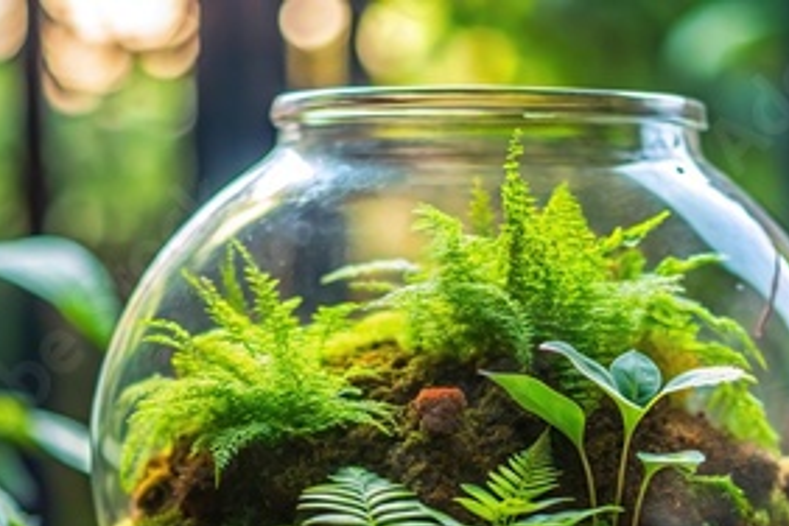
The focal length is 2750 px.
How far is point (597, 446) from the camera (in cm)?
87.7
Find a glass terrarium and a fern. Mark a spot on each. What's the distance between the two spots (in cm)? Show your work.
Glass terrarium: at (477, 432), depth ~ 87.6 cm
Fern: at (560, 292), depth ~ 88.8 cm
Offset in the image plane ~ 5.3 cm
Depth offset = 88.8 - 87.6 = 1.2 cm
Distance = sqrt(offset in the image plane**2 + depth offset**2) = sqrt(5.3**2 + 1.2**2) = 5.4 cm
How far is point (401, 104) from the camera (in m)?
0.935
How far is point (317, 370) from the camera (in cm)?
89.3
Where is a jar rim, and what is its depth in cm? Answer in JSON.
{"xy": [485, 104], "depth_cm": 92.8}
